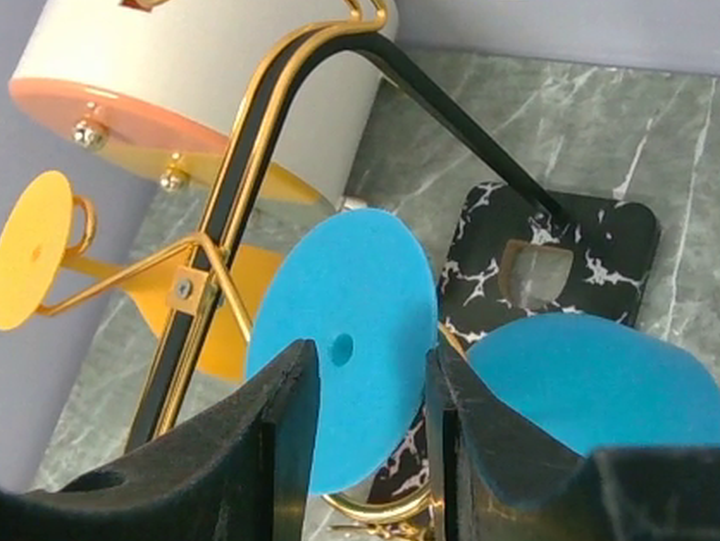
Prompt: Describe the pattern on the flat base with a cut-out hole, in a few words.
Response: Black with white marble-like veins

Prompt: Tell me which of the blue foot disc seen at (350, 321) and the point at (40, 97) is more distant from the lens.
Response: point at (40, 97)

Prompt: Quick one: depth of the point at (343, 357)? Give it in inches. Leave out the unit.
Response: 7.1

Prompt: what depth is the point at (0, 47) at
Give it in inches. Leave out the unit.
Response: 25.6

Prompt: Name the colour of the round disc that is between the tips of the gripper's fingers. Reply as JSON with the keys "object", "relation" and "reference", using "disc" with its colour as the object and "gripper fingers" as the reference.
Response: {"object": "blue disc", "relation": "between", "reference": "gripper fingers"}

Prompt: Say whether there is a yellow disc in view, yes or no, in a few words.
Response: Yes, on the left side

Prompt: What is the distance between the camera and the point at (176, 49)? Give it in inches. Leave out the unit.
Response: 15.9

